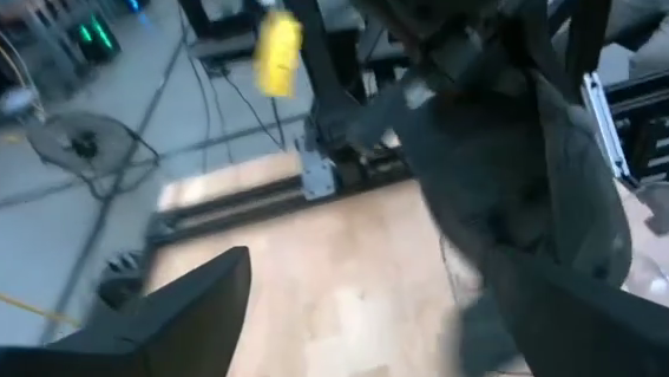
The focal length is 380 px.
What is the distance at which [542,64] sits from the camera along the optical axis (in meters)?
0.20

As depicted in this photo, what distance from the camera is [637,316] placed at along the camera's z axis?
0.206 feet

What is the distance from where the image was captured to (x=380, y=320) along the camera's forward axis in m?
0.47

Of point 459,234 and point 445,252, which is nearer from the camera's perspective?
point 459,234

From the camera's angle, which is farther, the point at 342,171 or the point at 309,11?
the point at 342,171

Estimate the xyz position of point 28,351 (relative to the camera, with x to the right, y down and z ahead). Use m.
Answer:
(-0.032, 0.017, 0.039)

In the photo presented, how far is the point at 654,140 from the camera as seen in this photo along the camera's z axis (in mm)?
638

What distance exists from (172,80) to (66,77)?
1.56 m

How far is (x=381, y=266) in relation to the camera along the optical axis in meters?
0.53

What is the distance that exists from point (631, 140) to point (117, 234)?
2.37m

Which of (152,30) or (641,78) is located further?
(152,30)

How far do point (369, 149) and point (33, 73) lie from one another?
5239 millimetres

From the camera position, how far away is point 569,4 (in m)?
0.49

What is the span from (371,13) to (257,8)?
2.705 feet

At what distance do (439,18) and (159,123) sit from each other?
10.834 ft

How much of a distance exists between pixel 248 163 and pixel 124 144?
2.03 m

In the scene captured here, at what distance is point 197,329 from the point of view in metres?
0.07

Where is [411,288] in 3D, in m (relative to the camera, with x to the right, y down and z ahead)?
(0.099, 0.130, 0.494)

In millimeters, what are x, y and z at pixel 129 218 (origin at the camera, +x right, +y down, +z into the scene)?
(-1237, 178, 2275)

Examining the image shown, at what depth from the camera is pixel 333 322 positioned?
48.7 cm

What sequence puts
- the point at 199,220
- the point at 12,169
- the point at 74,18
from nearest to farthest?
the point at 199,220
the point at 12,169
the point at 74,18

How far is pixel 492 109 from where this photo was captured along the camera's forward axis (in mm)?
199

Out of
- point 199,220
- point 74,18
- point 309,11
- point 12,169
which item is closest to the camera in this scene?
point 309,11
